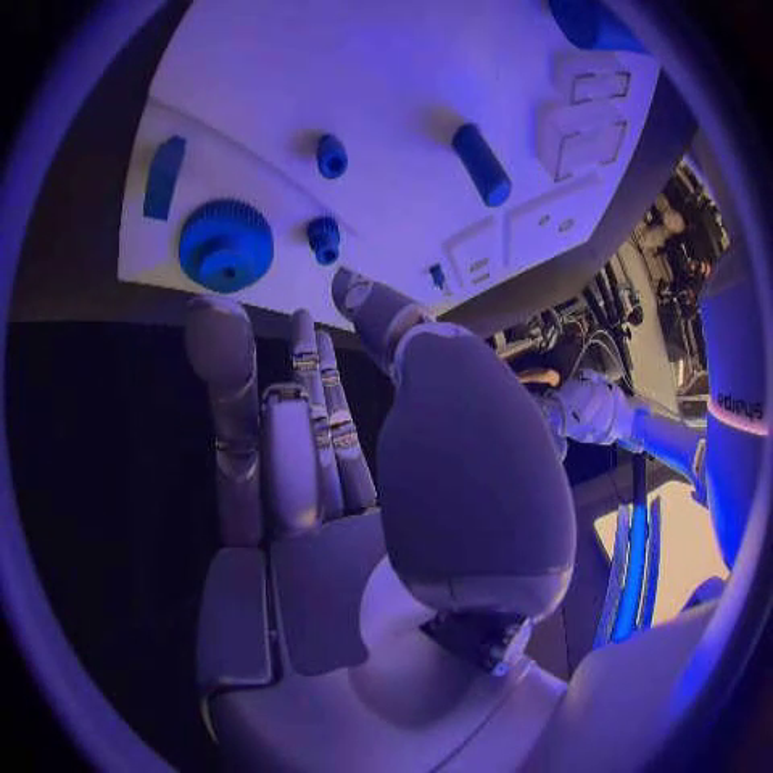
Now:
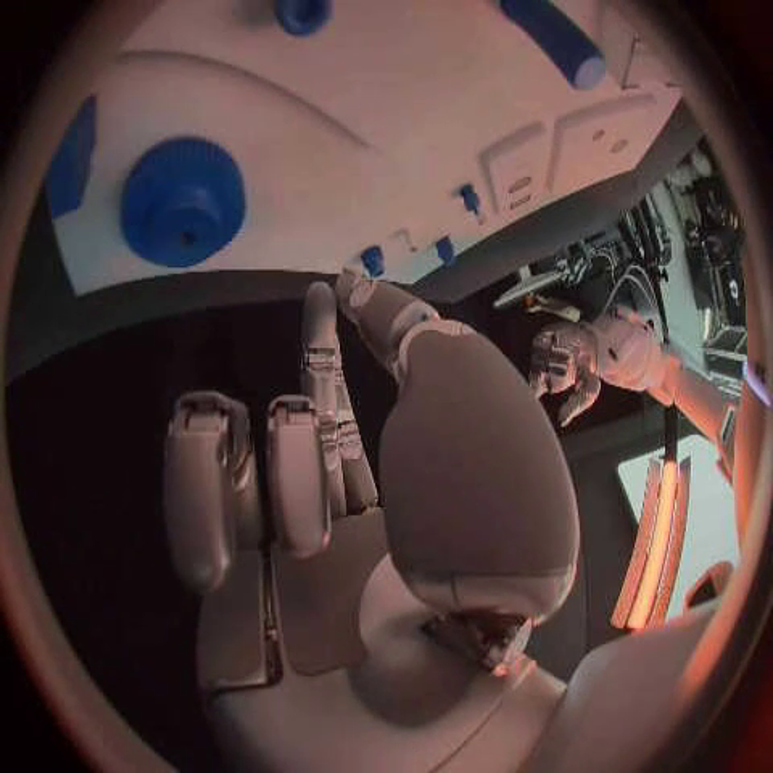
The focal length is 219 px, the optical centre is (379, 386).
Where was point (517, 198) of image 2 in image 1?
[478, 276]
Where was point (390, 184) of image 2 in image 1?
[375, 263]
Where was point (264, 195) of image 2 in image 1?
[286, 258]
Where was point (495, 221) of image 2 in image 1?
[460, 294]
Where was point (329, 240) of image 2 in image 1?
[326, 298]
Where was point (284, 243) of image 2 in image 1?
[292, 295]
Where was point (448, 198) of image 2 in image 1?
[420, 275]
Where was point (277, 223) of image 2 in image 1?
[291, 278]
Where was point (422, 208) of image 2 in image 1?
[399, 282]
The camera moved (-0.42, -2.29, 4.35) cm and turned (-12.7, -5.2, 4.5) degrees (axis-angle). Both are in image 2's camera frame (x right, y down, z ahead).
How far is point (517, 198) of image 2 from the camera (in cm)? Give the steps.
In image 1: (478, 276)
Lens distortion: too large to triangulate
Depth by eye ≈ 16.9 cm
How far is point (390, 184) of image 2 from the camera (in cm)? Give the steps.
In image 1: (375, 263)
Lens distortion: too large to triangulate
Depth by eye ≈ 12.5 cm
